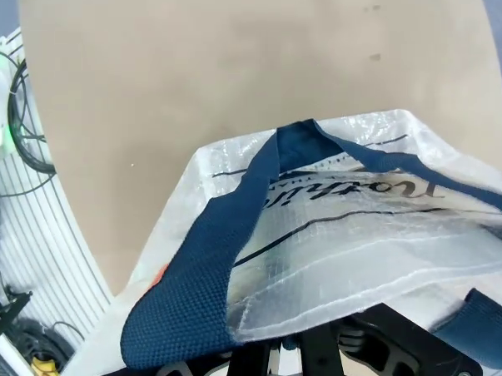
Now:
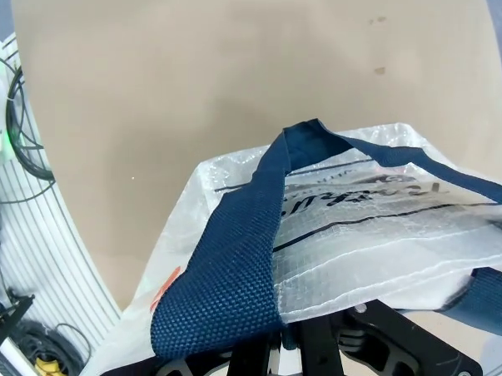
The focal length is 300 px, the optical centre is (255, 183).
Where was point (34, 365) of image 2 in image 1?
[30, 364]
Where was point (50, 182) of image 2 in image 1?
[49, 175]
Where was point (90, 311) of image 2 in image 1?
[88, 309]
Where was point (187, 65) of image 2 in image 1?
[189, 51]
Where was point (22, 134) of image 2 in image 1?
[23, 127]
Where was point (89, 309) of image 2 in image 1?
[87, 306]
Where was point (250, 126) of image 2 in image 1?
[250, 112]
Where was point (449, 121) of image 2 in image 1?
[450, 108]
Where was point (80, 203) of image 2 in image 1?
[79, 191]
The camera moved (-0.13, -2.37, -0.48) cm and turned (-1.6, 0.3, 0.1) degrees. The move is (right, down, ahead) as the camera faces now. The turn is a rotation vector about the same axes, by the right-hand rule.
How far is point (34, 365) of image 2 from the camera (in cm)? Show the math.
In image 1: (30, 364)
Lens distortion: too large to triangulate
Depth by eye: about 54.6 cm
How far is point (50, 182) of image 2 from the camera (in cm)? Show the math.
In image 1: (49, 175)
Lens distortion: too large to triangulate
Depth by eye: about 47.4 cm
